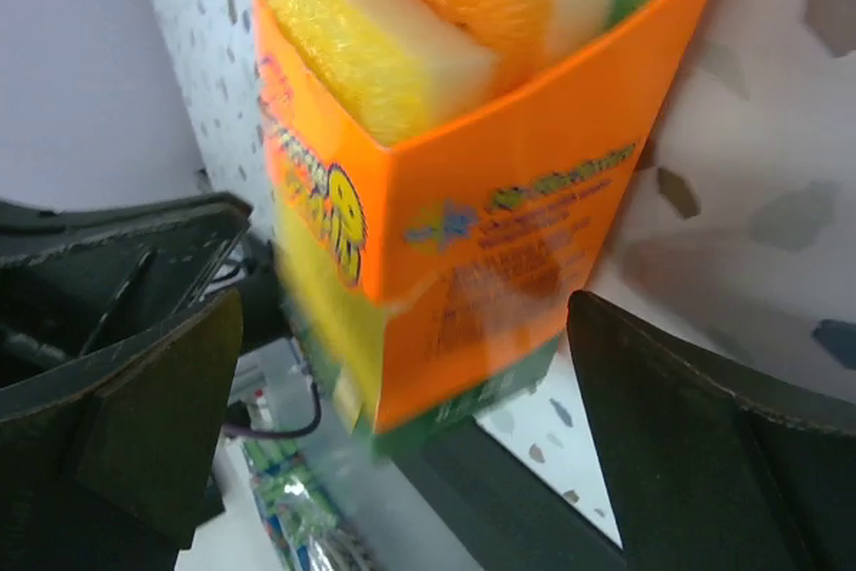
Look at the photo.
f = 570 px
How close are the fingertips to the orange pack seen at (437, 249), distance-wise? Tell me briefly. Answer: Approximately 3.9 centimetres.
